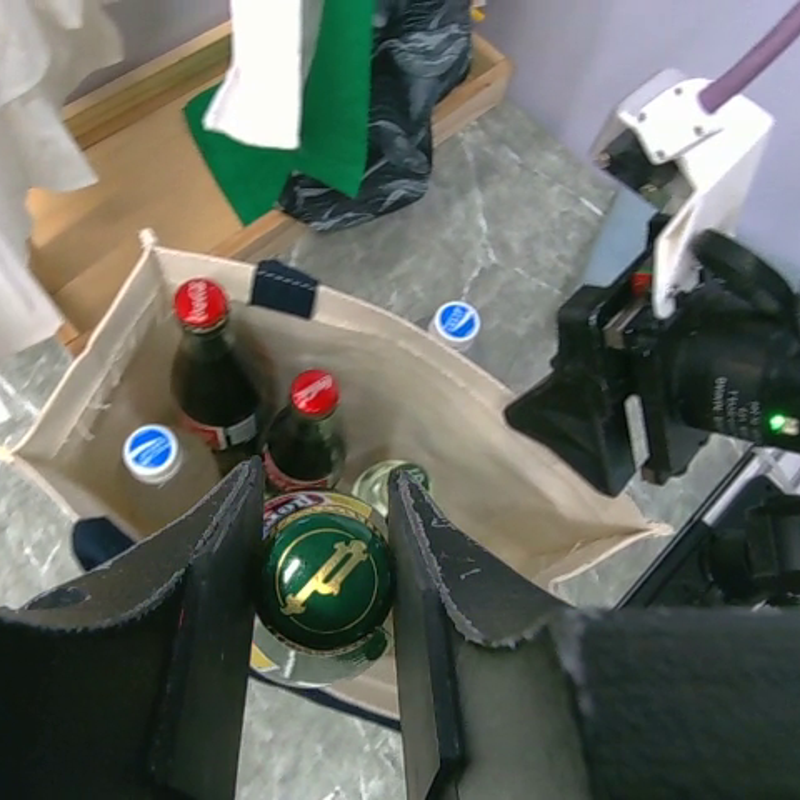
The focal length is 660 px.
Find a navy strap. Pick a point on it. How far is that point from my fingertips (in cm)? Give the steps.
Where the fingertips would meet: pixel (330, 481), depth ≈ 14.9 cm
Navy strap: pixel (285, 290), depth ≈ 37.4 cm
Forward = object depth - fingertip depth = 37.4 - 14.9 = 22.5 cm
Right of the fingertips ≈ -3.4 cm
Down from the fingertips ≈ -8.3 cm
Total distance = √(forward² + right² + down²) = √(22.5² + (-3.4)² + (-8.3)²) = 24.2 cm
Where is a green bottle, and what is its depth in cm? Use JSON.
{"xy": [327, 575], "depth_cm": 11.5}
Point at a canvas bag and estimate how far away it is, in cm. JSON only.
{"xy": [419, 404], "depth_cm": 44.1}
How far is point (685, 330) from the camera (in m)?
0.249
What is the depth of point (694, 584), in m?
0.587
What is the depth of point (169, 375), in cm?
42.1
